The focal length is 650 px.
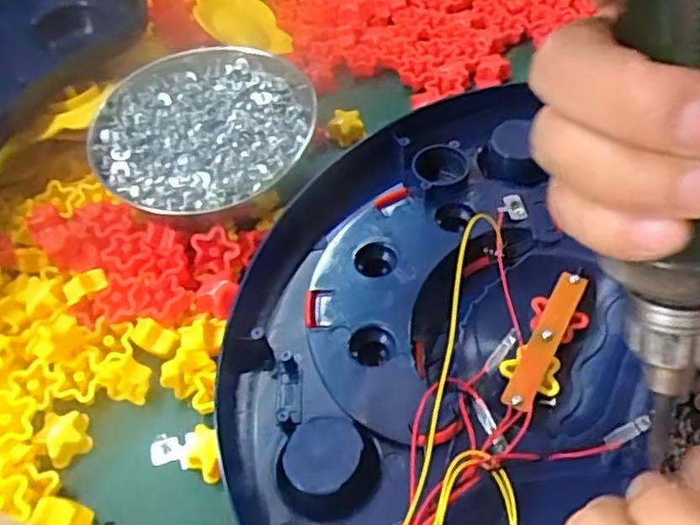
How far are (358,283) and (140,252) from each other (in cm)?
12.3

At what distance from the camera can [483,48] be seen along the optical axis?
18.35 inches

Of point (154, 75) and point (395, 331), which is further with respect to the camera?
point (154, 75)

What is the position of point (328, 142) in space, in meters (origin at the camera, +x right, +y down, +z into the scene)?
(-0.014, -0.080, 0.435)

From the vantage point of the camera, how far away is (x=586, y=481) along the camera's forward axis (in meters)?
0.260

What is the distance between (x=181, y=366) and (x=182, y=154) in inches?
4.89

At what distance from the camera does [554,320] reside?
307 mm

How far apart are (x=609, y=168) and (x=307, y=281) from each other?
20.1 cm

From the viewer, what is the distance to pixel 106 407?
1.066 ft

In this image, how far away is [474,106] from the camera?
14.58 inches

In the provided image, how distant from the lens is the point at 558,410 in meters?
0.289

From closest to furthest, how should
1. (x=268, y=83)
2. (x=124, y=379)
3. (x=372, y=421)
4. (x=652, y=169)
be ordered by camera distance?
(x=652, y=169) < (x=372, y=421) < (x=124, y=379) < (x=268, y=83)

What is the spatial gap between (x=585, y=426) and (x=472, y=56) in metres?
0.284

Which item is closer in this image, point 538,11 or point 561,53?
point 561,53

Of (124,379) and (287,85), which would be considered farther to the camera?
(287,85)

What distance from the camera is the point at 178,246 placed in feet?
1.151

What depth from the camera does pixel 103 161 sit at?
36.4 centimetres

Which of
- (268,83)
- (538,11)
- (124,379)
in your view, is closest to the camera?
(124,379)

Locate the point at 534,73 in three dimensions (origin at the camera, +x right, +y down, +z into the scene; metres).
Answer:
(0.045, -0.046, 0.158)

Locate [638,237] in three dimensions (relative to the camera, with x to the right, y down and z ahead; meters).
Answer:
(0.068, -0.006, 0.154)

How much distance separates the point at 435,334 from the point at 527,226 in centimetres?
7.3

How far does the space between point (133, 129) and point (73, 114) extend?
4.4 cm

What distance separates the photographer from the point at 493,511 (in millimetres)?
253
